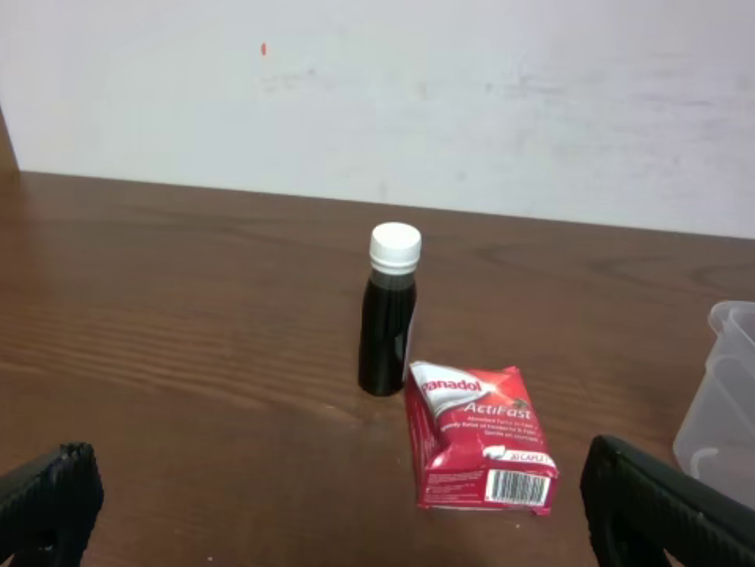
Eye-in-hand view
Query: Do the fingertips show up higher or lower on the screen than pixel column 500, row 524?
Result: higher
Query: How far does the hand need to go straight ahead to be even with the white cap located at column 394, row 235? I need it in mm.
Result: 213
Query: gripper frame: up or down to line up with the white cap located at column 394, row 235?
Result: down
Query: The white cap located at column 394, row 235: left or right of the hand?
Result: right
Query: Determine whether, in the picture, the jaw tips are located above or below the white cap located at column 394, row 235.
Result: below
